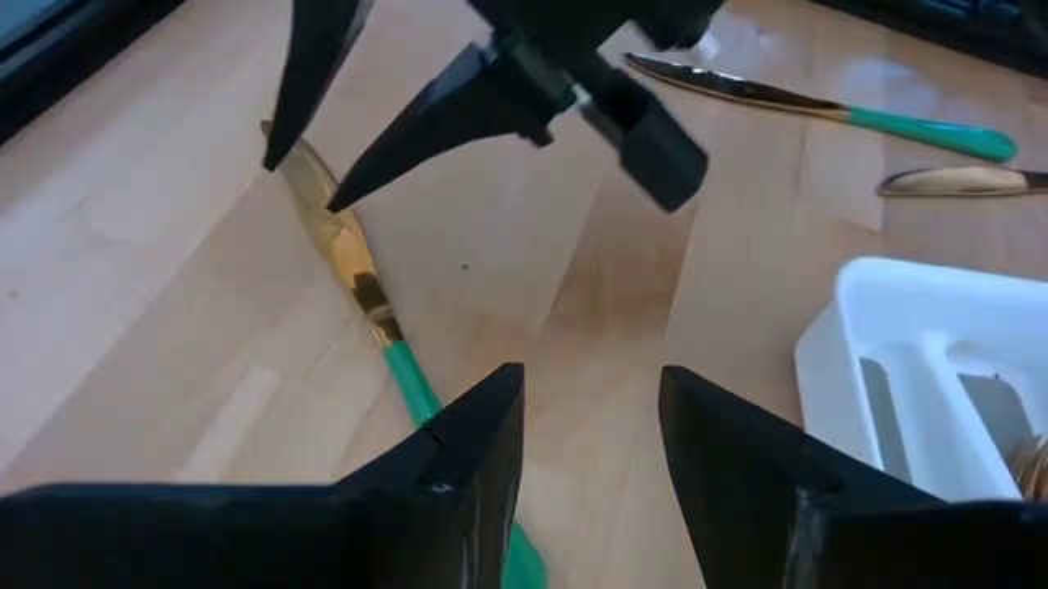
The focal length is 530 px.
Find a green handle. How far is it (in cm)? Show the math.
Pixel: (976, 141)
Edge pixels: (850, 109), (1016, 151)
Size in the image = √((1016 − 850)² + (151 − 109)²) = 171 px
True size ≈ 9.8 cm
Depth = focal length × true size ÷ size in the image = 530 × 9.8 ÷ 171 = 30.4 cm
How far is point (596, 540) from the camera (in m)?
0.18
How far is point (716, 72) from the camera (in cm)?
31.2
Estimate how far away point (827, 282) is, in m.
0.24
